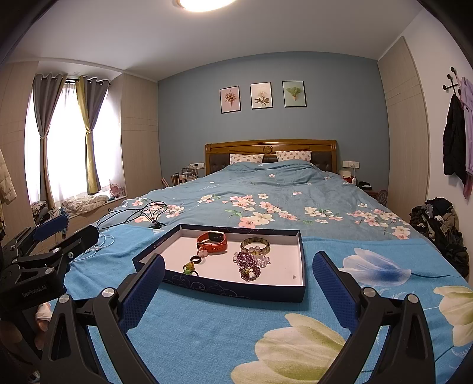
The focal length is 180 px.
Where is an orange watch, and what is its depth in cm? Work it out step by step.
Location: (219, 237)
Endpoints: (196, 244), (226, 239)
Apparent size = √((226 − 196)² + (244 − 239)²) = 30 px
Actual size ≈ 6.8 cm
Depth = focal length × actual size / apparent size = 180 × 6.8 / 30 = 40.8 cm
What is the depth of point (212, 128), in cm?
247.2
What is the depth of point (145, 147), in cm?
251.7
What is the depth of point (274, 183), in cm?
146.3
